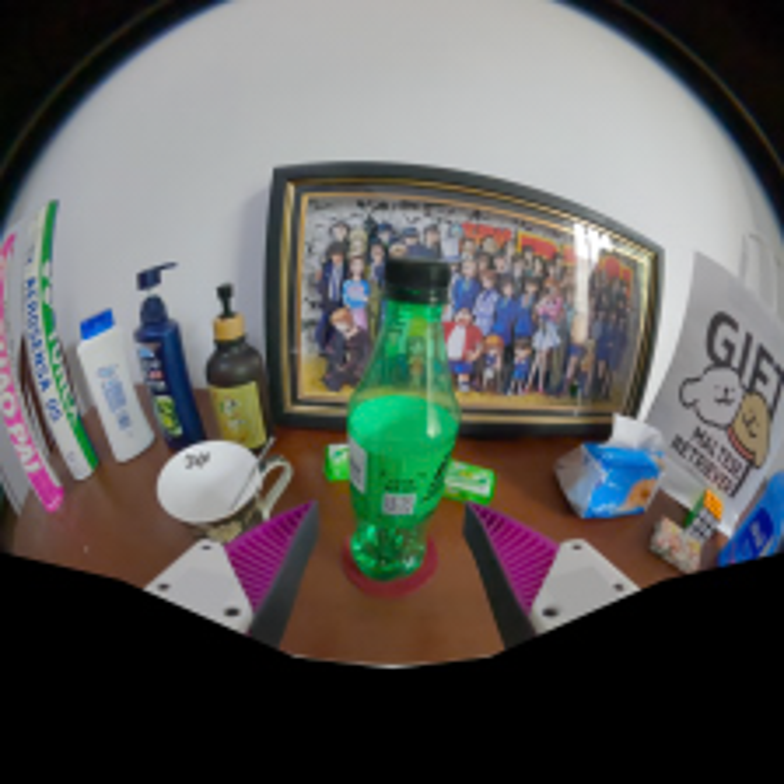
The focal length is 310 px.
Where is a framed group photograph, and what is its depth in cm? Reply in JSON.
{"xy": [551, 313], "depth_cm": 37.6}
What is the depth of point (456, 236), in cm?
34.7
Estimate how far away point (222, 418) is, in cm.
32.1
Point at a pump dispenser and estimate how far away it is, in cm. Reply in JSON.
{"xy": [236, 369], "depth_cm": 30.3}
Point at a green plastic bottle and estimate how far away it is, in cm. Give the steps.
Pixel: (404, 411)
Opposite edges: (348, 420), (456, 420)
Span in the image = 456 - 348 = 108 px
Real span ≈ 5.6 cm
Distance from the camera = focal length × real span / span in the image = 310 × 5.6 / 108 = 16.1 cm
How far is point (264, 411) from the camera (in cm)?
35.0
